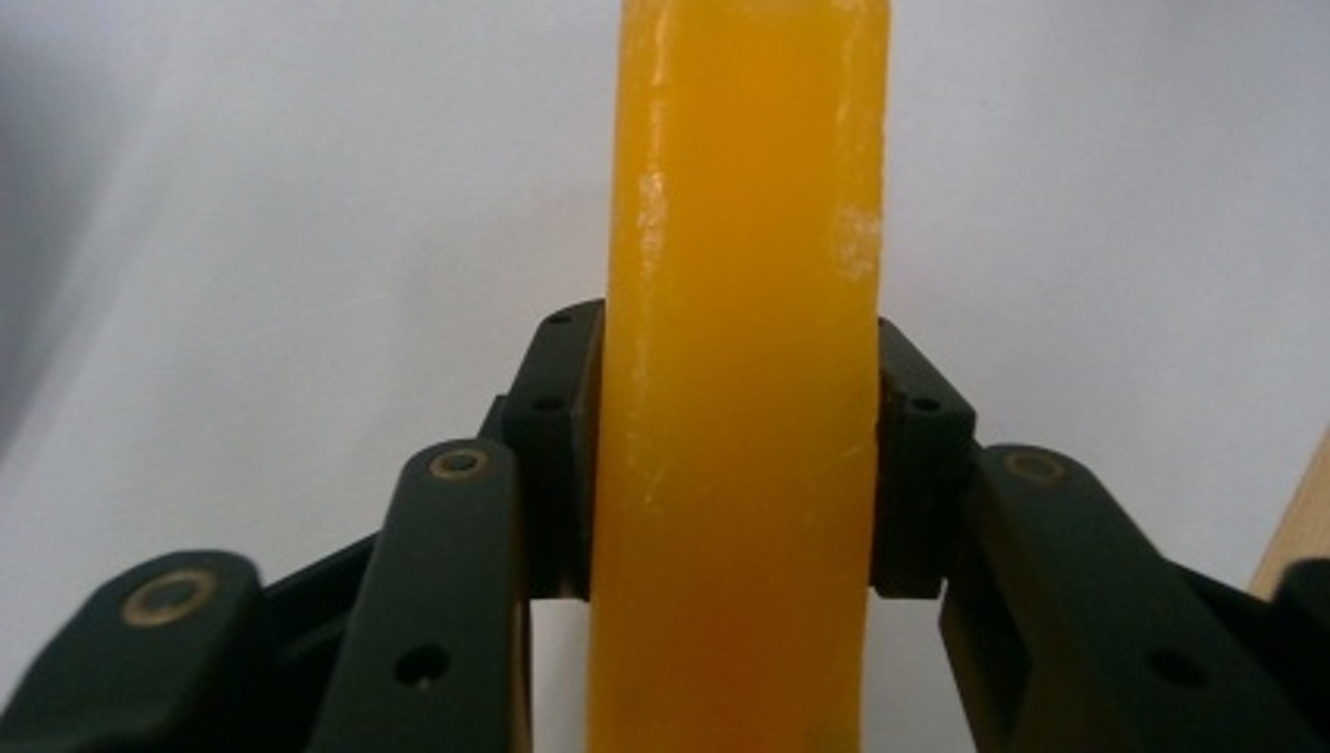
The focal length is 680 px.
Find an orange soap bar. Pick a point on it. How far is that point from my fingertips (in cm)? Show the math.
Where the fingertips would meet: at (695, 347), depth: about 10.8 cm
Orange soap bar: at (735, 472), depth: about 7.5 cm
Ahead = object depth - fingertip depth = 7.5 - 10.8 = -3.3 cm
Right of the fingertips: about 0.3 cm
Down from the fingertips: about 1.5 cm
Straight-line distance = sqrt(ahead^2 + right^2 + down^2) = sqrt((-3.3)^2 + 0.3^2 + 1.5^2) = 3.6 cm
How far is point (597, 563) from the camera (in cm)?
8.0
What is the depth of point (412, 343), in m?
0.14
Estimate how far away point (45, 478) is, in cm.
13.6
